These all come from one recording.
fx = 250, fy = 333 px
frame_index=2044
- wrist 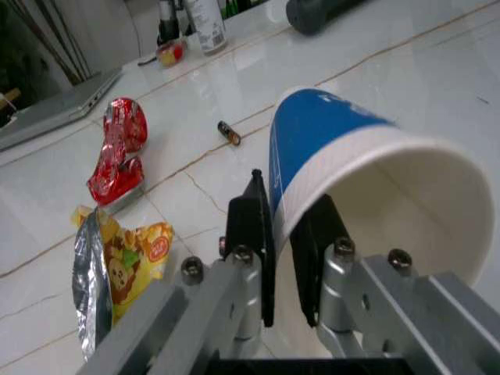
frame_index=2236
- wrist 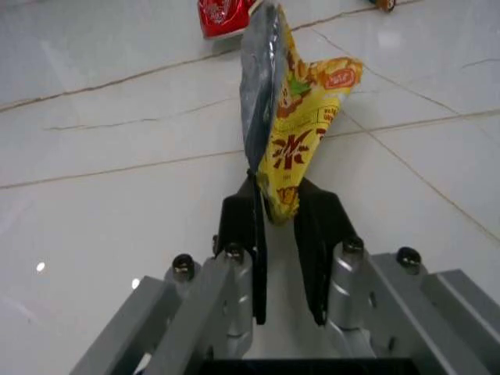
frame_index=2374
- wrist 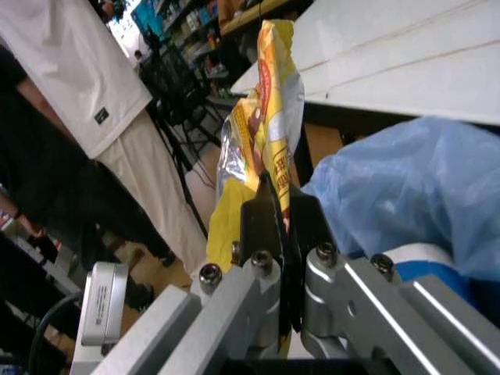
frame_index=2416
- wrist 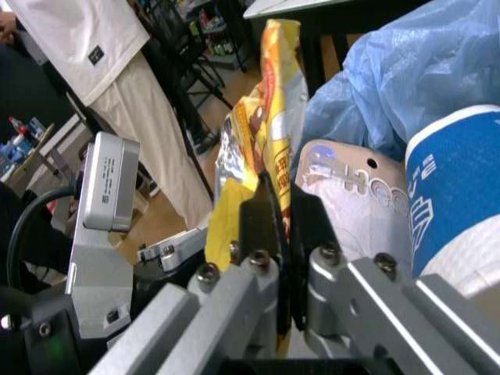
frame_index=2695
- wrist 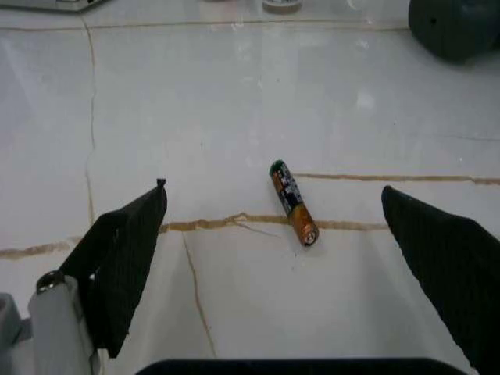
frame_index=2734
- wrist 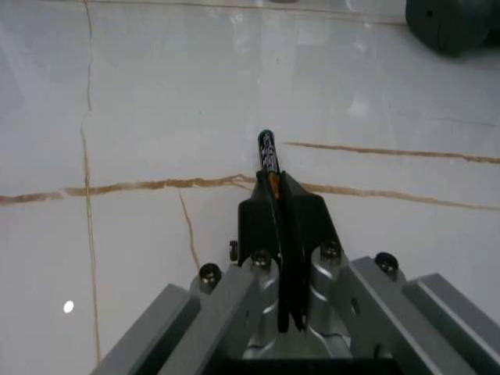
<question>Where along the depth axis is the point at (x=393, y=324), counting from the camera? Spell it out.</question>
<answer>Six centimetres</answer>
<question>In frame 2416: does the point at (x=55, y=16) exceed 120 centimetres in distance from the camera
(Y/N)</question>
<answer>N</answer>
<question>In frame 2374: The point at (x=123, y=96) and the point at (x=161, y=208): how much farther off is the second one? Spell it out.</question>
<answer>Eighteen centimetres</answer>
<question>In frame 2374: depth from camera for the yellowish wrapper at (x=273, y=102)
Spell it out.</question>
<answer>Eleven centimetres</answer>
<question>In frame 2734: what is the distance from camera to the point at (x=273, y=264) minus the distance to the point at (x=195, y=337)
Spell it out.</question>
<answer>Three centimetres</answer>
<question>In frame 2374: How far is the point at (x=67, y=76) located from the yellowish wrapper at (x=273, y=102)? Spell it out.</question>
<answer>One hundred two centimetres</answer>
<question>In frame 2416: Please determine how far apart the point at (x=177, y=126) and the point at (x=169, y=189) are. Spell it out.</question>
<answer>Twenty-two centimetres</answer>
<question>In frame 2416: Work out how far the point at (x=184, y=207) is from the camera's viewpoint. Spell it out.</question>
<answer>One hundred nineteen centimetres</answer>
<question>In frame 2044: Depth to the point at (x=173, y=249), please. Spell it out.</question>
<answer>Twenty-one centimetres</answer>
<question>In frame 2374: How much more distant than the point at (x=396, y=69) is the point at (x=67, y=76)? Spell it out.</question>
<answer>Fifty-nine centimetres</answer>
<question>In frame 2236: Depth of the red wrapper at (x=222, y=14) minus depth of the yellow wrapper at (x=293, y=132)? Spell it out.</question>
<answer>Nine centimetres</answer>
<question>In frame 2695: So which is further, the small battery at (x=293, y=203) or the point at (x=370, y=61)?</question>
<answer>The point at (x=370, y=61)</answer>
